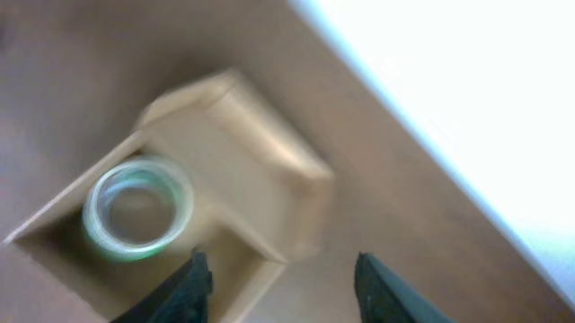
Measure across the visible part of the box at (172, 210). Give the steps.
Real size ≈ 19.8 cm
Opposite edges: (115, 148), (256, 300)
Size in the image = √((256 - 115)² + (300 - 148)²) = 207 px
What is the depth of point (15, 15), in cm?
33.2
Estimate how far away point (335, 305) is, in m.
0.410
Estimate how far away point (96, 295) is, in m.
0.276
